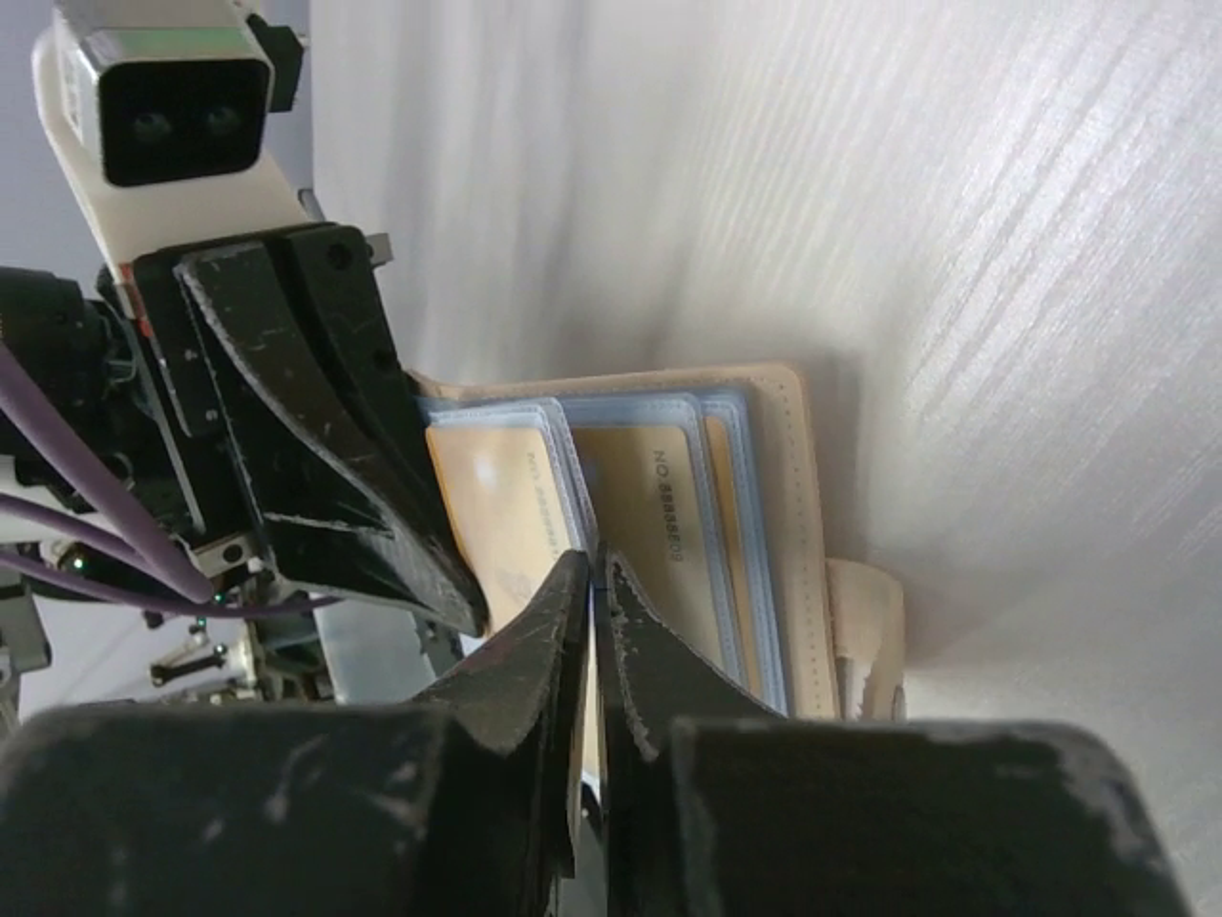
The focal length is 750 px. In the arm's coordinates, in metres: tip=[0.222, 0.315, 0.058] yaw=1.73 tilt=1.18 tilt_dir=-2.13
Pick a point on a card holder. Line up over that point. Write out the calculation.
Card holder: at (793, 497)
Spot straight below the gripper: (662, 553)
Error right in the picture ≈ 0.022 m
Error up in the picture ≈ 0.016 m
Picture right, in the arm's axes = (cos(yaw), sin(yaw)) = (cos(1.73), sin(1.73)) = (-0.159, 0.987)
Picture up, in the arm's axes = (-sin(yaw), cos(yaw)) = (-0.987, -0.159)
Move = error right · picture right + error up · picture up = 0.022 · (-0.159, 0.987) + 0.016 · (-0.987, -0.159) = (-0.019, 0.019) m
New position = tip + move = (0.222, 0.315) + (-0.019, 0.019) = (0.203, 0.334) m
Distance to move = √((-0.019)² + 0.019²) = 0.027 m
Lined up before moving (within 0.02 m)? 0.027 ≥ 0.02, so no
